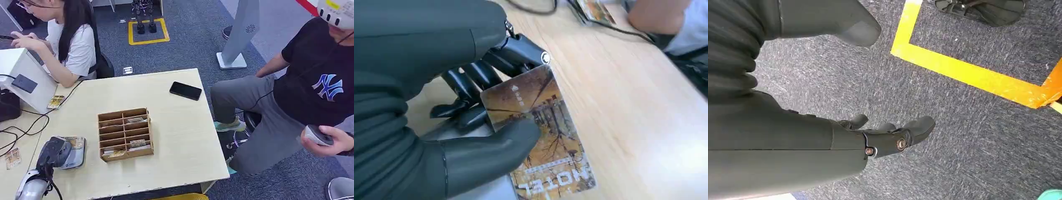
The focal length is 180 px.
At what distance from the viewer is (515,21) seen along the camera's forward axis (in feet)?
0.854

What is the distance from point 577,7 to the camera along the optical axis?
0.316m

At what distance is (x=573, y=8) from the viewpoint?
1.062 feet
